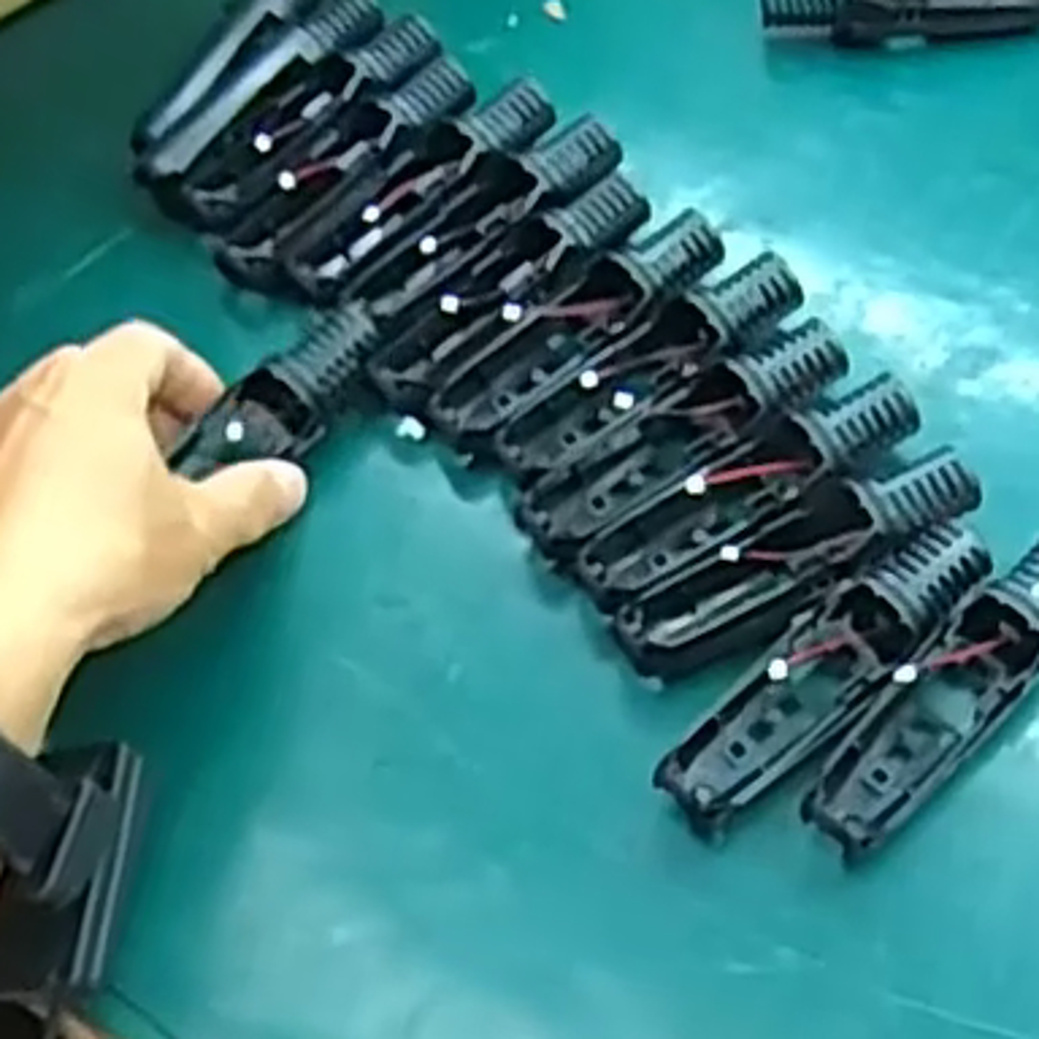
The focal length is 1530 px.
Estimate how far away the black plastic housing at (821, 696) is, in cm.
46.0
